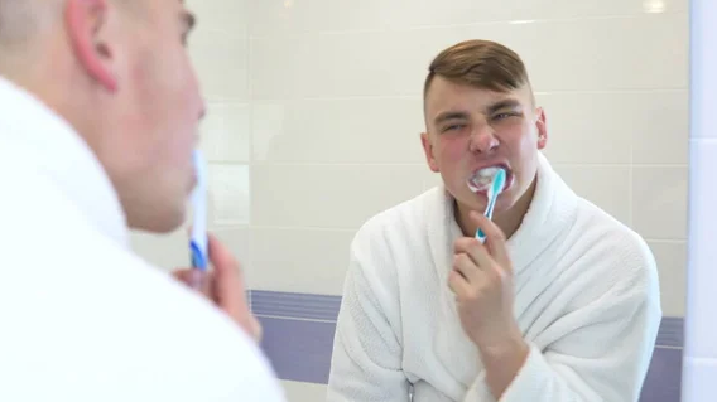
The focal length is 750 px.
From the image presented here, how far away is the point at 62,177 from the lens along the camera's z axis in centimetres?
39

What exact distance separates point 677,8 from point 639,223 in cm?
25

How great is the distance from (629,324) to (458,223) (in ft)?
0.79

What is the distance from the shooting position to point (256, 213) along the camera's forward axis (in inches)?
42.5

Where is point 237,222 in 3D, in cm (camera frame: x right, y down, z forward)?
(-18, 3, 109)

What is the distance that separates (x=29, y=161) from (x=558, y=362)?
27.4 inches

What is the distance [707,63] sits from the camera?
0.80m

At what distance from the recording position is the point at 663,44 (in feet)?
2.82

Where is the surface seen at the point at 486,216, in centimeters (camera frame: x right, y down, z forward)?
(16, 2, 90)

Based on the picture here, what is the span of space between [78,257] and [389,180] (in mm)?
689

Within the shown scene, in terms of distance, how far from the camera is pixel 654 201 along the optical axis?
88 cm

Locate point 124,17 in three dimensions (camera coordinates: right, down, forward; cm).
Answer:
(-15, -12, 49)

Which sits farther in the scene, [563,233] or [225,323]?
[563,233]

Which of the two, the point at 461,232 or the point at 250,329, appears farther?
the point at 461,232

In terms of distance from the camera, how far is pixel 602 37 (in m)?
0.90

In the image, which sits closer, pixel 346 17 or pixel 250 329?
pixel 250 329

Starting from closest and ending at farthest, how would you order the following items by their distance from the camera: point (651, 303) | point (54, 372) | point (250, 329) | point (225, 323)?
point (54, 372) < point (225, 323) < point (250, 329) < point (651, 303)

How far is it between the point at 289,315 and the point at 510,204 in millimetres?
342

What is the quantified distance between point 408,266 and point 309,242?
0.14 meters

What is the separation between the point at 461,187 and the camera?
0.94 metres

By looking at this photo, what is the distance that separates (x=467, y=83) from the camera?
3.03ft

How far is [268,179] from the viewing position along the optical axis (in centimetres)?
107

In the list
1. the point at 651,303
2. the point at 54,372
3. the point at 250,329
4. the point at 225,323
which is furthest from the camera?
the point at 651,303
